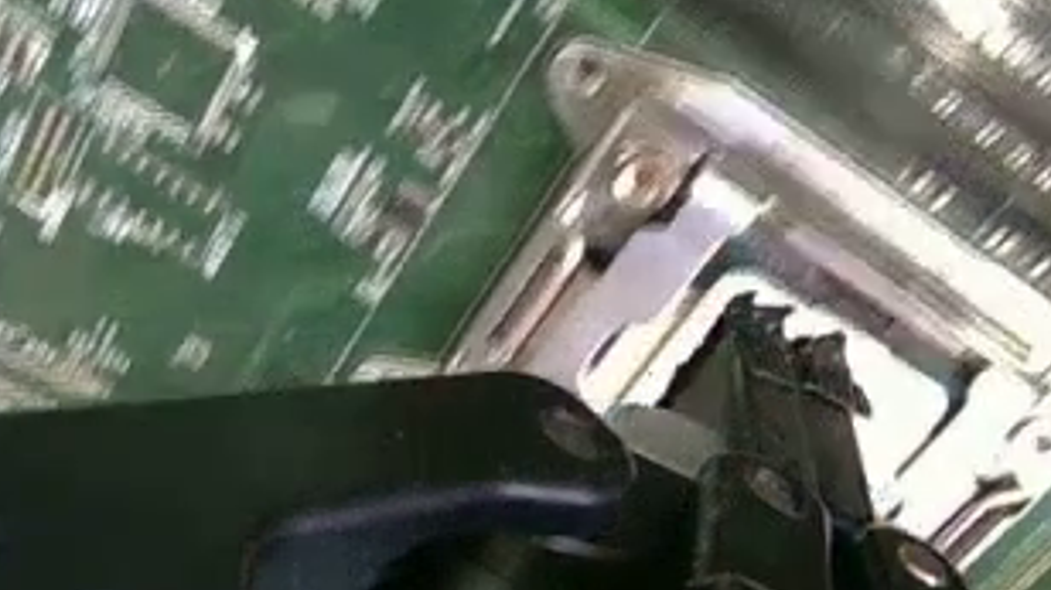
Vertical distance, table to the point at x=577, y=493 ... 81mm
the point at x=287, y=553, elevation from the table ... 100mm
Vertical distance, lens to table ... 171mm
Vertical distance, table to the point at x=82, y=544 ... 108mm
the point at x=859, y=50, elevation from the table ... 0mm
